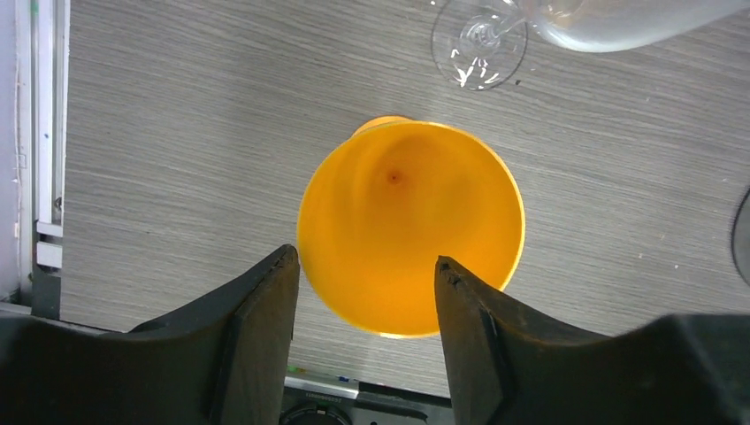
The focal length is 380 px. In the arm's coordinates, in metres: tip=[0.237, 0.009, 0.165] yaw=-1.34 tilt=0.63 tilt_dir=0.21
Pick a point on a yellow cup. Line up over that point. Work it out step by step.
Yellow cup: at (412, 197)
Spot straight below the gripper: (366, 224)
Gap right in the image ~ 0.028 m
Gap up in the image ~ 0.008 m
Image right, in the arm's axes = (cos(yaw), sin(yaw)) = (cos(-1.34), sin(-1.34)) = (0.229, -0.973)
Image up, in the arm's axes = (-sin(yaw), cos(yaw)) = (0.973, 0.229)
Move = gap right * image right + gap up * image up = 0.028 * (0.229, -0.973) + 0.008 * (0.973, 0.229) = (0.014, -0.025) m
Target = tip + move = (0.237, 0.009) + (0.014, -0.025) = (0.251, -0.016) m
Length of the move = sqrt(0.014**2 + (-0.025)**2) = 0.029 m
Lined up before the move (within 0.02 m)? 0.029 >= 0.02, so no
